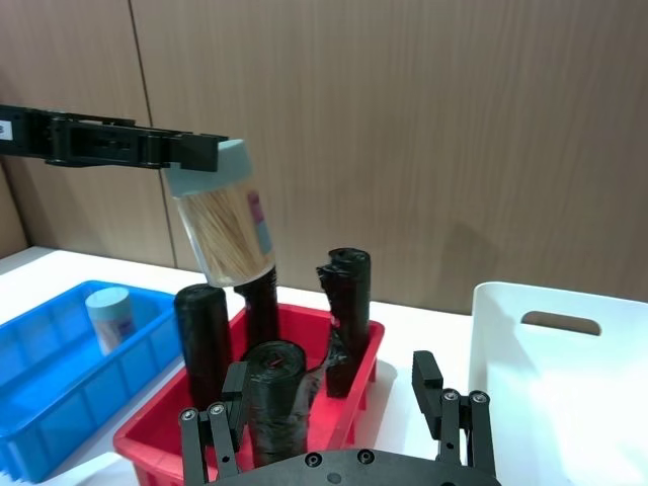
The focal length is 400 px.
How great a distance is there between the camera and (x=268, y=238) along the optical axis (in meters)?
0.256

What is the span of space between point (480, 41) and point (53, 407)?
1.946 ft

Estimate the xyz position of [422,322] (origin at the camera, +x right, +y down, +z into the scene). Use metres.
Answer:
(0.151, 0.119, 0.599)

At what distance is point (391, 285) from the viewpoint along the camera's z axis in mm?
638

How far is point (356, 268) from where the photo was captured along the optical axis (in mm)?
404

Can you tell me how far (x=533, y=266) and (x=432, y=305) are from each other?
0.155 meters

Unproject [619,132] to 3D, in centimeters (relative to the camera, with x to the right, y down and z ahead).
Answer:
(34.9, -13.1, 46.4)

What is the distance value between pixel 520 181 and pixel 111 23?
658 mm

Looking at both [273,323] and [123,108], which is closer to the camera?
[273,323]

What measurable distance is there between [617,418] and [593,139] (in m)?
0.316

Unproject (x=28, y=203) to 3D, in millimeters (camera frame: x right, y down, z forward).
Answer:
(-625, -86, 842)

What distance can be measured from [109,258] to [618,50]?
0.892 metres

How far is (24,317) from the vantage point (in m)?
0.487

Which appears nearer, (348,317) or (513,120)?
(348,317)

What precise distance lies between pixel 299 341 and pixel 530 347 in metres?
0.280

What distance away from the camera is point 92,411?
40.2cm

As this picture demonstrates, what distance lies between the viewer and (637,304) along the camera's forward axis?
1.366ft

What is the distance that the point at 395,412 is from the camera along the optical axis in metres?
0.438

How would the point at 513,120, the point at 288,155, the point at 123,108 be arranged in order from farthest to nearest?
the point at 123,108 → the point at 288,155 → the point at 513,120

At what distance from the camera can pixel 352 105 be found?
1.809 feet

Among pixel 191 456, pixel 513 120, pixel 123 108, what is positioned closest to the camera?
pixel 191 456

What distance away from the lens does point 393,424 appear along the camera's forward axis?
1.383 ft

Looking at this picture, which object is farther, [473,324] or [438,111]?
[438,111]
